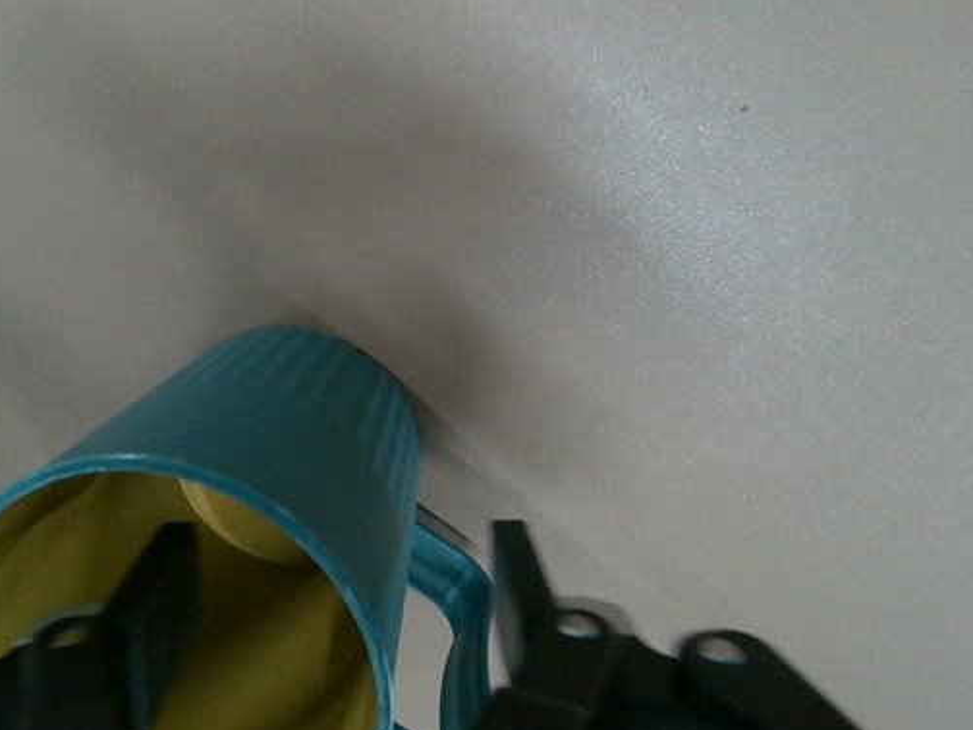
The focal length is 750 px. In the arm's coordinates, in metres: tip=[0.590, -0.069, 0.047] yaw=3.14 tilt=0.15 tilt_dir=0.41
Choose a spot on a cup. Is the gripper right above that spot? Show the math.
Cup: at (278, 443)
Going straight down, the gripper lands at: (376, 462)
Offset right in the image ~ -0.008 m
Offset up in the image ~ 0.033 m
Image right, in the arm's axes = (cos(yaw), sin(yaw)) = (cos(3.14), sin(3.14)) = (-1.000, 0.002)
Image up, in the arm's axes = (-sin(yaw), cos(yaw)) = (-0.002, -1.000)
Move = offset right * image right + offset up * image up = -0.008 * (-1.000, 0.002) + 0.033 * (-0.002, -1.000) = (0.008, -0.033) m
New position = tip + move = (0.590, -0.069) + (0.008, -0.033) = (0.598, -0.102) m
Length of the move = sqrt(0.008**2 + (-0.033)**2) = 0.034 m
Lined up (within 0.02 m)? 0.034 >= 0.02, so no
